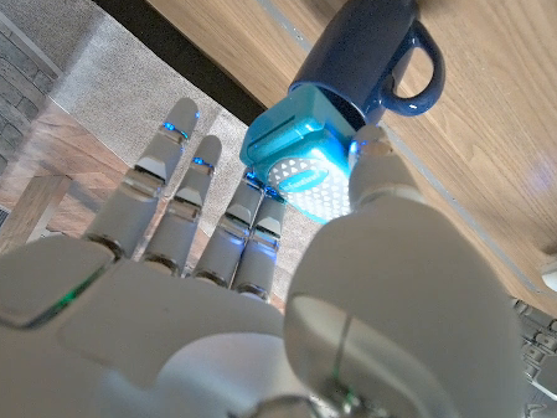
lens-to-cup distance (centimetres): 22.1
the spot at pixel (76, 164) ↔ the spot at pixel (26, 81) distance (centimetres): 13.5
